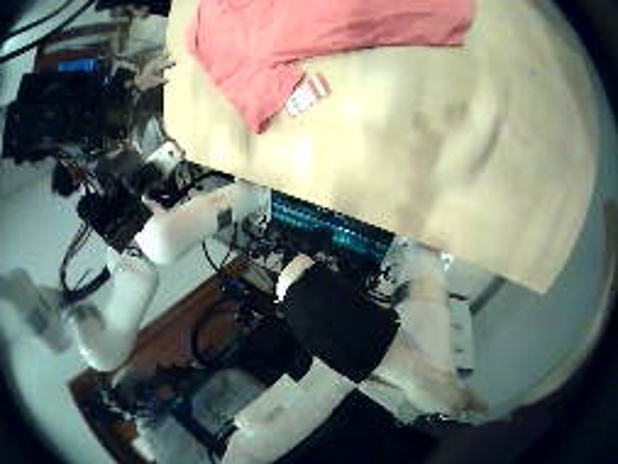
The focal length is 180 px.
For the log: distance between the point at (323, 40) and the point at (296, 179)?
A) 49.5 cm
B) 26.5 cm
C) 14.2 cm
D) 92.3 cm
B
I'd like the distance from the camera to the point at (323, 40).
A) 19.4 cm
B) 6.8 cm
C) 11.5 cm
D) 33.0 cm
A
What's the distance from my viewpoint to the point at (230, 84)?
A) 67.4 cm
B) 30.7 cm
B
Please tell me the depth of the point at (243, 196) as seen from the camera.
A) 43.0 cm
B) 25.4 cm
A
What depth would a depth sensor at the camera report for the point at (409, 194)?
A) 14.3 cm
B) 29.0 cm
B
Of the point at (223, 250) and the point at (228, 50), which has the smaller depth?
A) the point at (223, 250)
B) the point at (228, 50)
B
